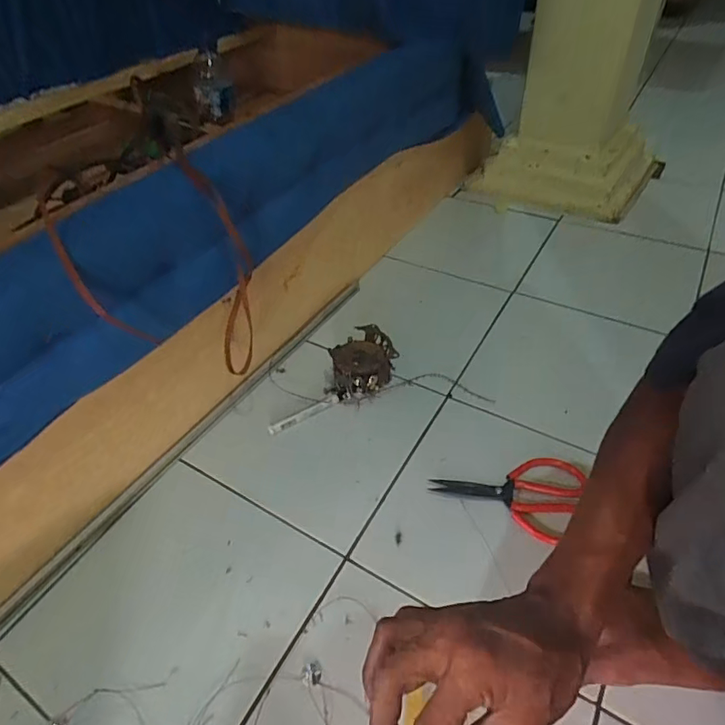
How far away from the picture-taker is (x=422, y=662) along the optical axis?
1.007 ft

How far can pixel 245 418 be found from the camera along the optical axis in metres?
0.775

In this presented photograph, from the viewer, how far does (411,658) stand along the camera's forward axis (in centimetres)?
30.9

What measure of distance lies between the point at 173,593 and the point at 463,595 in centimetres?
34.3

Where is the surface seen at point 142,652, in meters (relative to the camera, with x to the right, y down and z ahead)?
(-0.245, 0.323, 0.552)

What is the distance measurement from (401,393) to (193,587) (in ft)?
1.291

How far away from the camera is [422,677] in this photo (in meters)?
0.306

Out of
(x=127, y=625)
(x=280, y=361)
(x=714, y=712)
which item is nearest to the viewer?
(x=714, y=712)

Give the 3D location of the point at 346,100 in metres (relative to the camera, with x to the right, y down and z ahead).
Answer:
(-0.025, -0.415, 0.784)

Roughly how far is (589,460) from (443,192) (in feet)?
2.324

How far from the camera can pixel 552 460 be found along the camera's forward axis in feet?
2.198

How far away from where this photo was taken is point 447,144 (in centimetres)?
102.2

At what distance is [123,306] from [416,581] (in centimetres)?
46.2

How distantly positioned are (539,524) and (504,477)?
0.077 m

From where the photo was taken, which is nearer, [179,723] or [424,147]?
[179,723]

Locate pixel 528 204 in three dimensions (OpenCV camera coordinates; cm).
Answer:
(37.0, -35.2, 110.4)

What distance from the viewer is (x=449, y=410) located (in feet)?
2.490

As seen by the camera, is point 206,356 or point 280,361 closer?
point 206,356

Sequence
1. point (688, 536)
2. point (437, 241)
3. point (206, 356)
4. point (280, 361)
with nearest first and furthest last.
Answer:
point (688, 536) → point (206, 356) → point (280, 361) → point (437, 241)

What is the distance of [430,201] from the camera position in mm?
1111

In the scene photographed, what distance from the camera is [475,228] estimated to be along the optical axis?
46.32 inches

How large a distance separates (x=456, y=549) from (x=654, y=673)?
0.222m

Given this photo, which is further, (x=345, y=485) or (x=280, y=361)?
(x=280, y=361)
